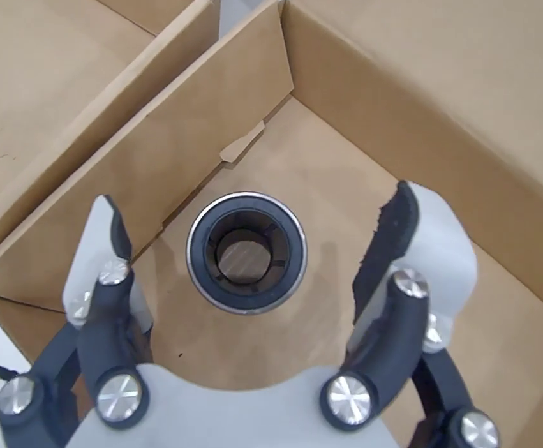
[request] How far is the upright bearing sleeve at (246, 302) from me, looking through this camera?
[reply] 124 mm
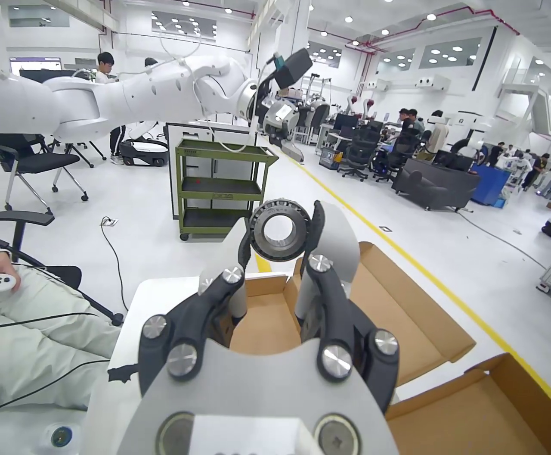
[request] How far is the spot at pixel (111, 297) from me, looking through this camera?
[reply] 1107 mm
